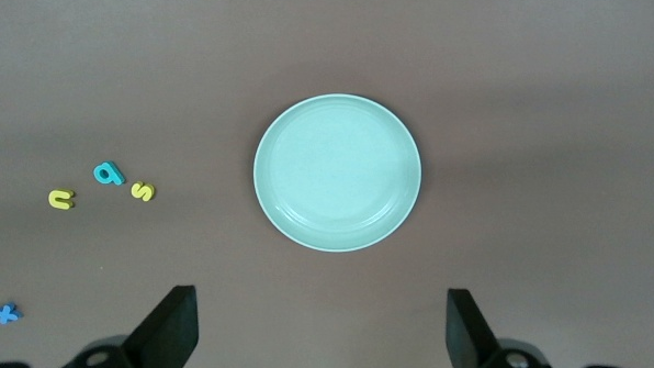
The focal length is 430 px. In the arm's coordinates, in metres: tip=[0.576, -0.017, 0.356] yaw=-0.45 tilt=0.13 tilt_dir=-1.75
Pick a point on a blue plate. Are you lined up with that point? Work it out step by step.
Blue plate: pixel (337, 168)
Where the gripper would land: (331, 122)
Error right in the image ~ 0.006 m
Error up in the image ~ -0.058 m
Image right, in the arm's axes = (cos(yaw), sin(yaw)) = (cos(-0.45), sin(-0.45)) = (0.900, -0.435)
Image up, in the arm's axes = (-sin(yaw), cos(yaw)) = (0.435, 0.900)
Move = error right * image right + error up * image up = 0.006 * (0.900, -0.435) + (-0.058) * (0.435, 0.900) = (-0.020, -0.055) m
New position = tip + move = (0.576, -0.017) + (-0.020, -0.055) = (0.556, -0.072) m
Length of the move = sqrt((-0.020)**2 + (-0.055)**2) = 0.059 m
Lined up (within 0.02 m)? 0.059 >= 0.02, so no
